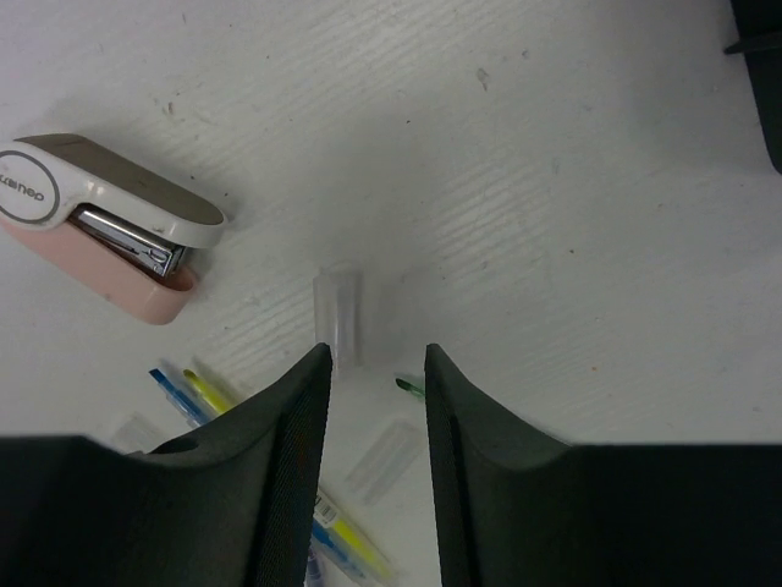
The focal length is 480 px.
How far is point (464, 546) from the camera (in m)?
0.069
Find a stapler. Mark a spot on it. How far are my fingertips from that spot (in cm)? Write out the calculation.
Where the fingertips would meet: pixel (372, 376), depth ≈ 14.8 cm
Stapler: pixel (104, 225), depth ≈ 14.6 cm
Ahead = object depth - fingertip depth = 14.6 - 14.8 = -0.2 cm
Right of the fingertips ≈ -8.3 cm
Down from the fingertips ≈ -4.6 cm
Total distance = √(ahead² + right² + down²) = √((-0.2)² + (-8.3)² + (-4.6)²) = 9.5 cm
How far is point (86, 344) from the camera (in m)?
0.182
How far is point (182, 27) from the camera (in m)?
0.144
